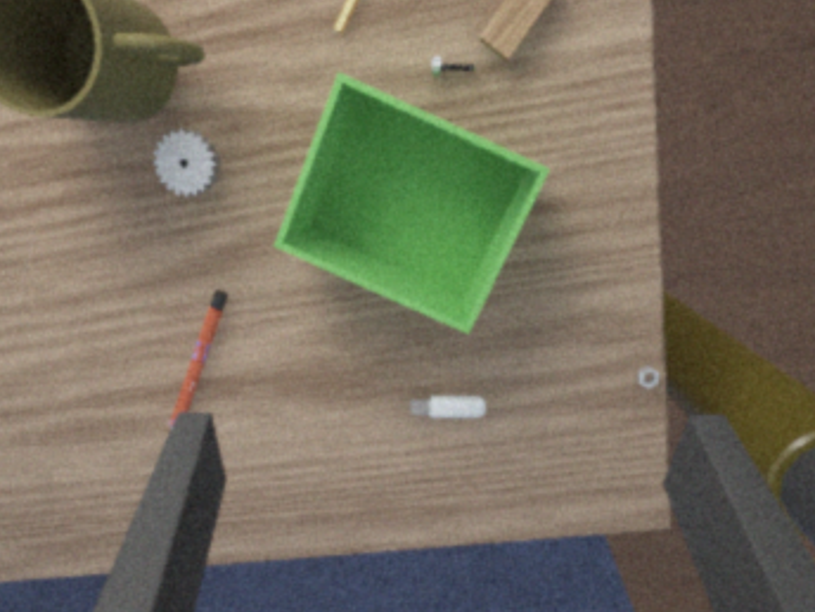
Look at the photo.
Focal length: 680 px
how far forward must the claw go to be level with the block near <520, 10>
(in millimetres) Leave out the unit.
378

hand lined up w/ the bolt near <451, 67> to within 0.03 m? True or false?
False

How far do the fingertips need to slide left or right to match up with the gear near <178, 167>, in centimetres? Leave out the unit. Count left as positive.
15.4

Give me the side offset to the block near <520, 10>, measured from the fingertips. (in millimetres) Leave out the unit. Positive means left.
-69

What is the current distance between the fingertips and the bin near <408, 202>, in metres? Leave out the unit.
0.376

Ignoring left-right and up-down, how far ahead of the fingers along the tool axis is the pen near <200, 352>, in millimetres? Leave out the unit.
320

